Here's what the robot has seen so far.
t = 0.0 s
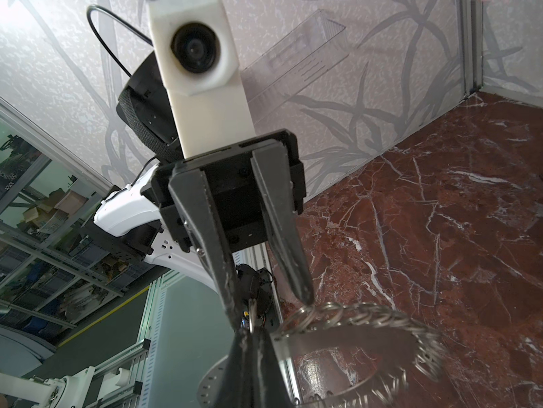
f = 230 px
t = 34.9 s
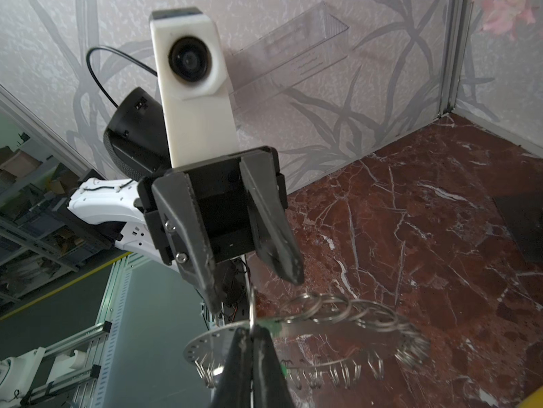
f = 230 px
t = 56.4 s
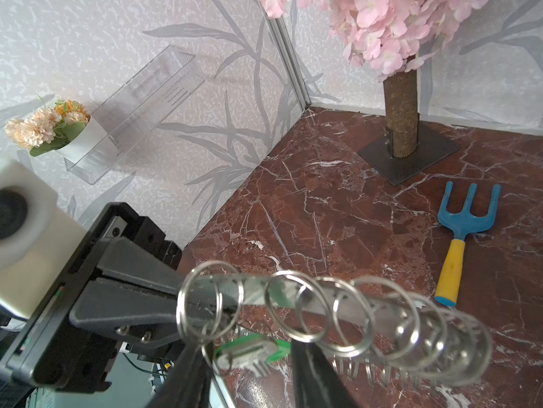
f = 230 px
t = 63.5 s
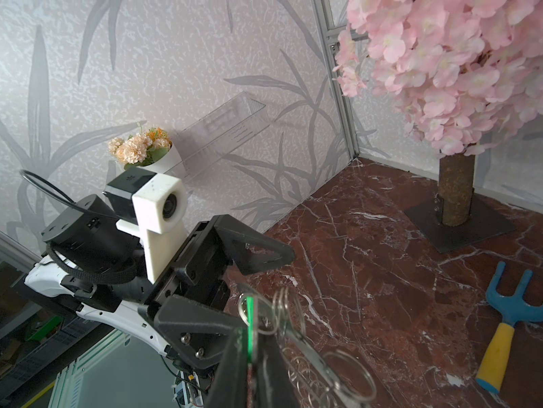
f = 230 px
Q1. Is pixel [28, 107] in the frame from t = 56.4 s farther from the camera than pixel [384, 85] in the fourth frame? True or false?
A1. true

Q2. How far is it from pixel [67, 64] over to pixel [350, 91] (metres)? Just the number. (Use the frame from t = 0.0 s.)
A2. 0.708

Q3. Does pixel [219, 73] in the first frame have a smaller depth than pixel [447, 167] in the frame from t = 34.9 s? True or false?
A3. true

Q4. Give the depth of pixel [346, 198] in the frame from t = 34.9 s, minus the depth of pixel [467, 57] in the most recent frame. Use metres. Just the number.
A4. 0.413

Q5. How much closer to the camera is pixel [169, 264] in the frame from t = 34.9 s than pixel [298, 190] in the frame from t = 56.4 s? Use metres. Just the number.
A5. 0.476

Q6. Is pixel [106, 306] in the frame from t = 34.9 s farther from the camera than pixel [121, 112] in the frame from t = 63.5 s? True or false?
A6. true

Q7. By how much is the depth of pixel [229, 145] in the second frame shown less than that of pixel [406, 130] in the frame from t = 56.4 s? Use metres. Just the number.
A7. 0.329

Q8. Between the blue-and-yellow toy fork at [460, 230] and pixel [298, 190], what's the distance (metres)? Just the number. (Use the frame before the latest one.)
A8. 0.340

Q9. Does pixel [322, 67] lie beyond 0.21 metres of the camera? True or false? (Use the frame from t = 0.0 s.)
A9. true

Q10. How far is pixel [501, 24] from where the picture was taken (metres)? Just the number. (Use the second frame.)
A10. 0.242

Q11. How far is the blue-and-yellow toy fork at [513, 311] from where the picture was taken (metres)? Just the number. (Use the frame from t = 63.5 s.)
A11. 0.420

